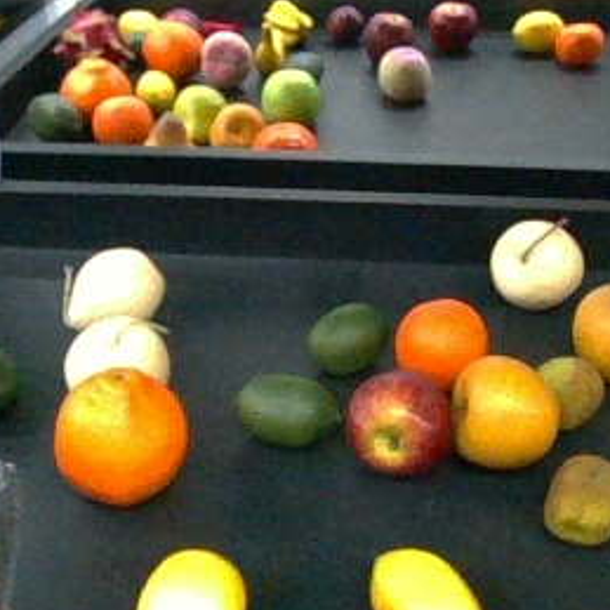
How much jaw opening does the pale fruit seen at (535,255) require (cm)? 8.7 centimeters
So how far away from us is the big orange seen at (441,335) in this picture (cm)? 77.7 centimeters
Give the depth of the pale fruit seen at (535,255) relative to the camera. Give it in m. 0.891 meters
